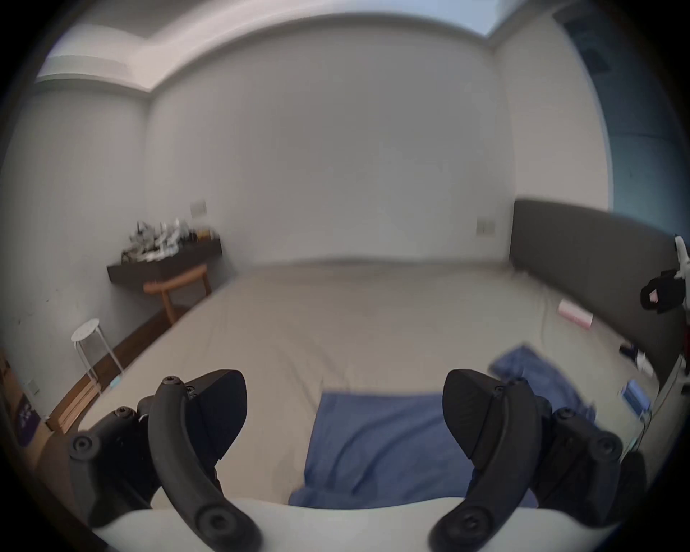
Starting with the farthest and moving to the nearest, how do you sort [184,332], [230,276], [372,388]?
[230,276]
[184,332]
[372,388]

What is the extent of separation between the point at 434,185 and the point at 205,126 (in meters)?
1.794

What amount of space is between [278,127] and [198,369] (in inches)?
56.42

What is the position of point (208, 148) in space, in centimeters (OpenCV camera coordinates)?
(-105.3, -98.7, 113.4)

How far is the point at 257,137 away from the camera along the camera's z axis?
3.679ft

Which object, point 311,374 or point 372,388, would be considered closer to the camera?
point 372,388

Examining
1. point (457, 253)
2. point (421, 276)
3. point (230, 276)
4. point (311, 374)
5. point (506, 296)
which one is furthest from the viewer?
point (230, 276)

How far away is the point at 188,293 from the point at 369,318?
1.628 meters

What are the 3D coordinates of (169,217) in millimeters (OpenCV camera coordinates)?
(-1561, -528, 1328)

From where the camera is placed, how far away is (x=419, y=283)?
1.022 metres

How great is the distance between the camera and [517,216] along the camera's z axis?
1119 millimetres

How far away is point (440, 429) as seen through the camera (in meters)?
0.313

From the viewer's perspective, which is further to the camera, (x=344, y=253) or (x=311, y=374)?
(x=344, y=253)

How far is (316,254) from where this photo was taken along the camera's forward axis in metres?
1.406

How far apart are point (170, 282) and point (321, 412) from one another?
108.0 cm

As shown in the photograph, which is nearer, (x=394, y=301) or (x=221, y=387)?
(x=221, y=387)

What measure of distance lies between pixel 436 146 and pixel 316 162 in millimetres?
807

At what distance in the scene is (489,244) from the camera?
1298mm

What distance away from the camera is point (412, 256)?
137.1 cm

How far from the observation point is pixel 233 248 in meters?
1.418

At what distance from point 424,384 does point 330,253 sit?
109.3 cm

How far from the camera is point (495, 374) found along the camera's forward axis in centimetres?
41.9

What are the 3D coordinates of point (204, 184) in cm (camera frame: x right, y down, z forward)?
(-109.6, -71.9, 123.9)
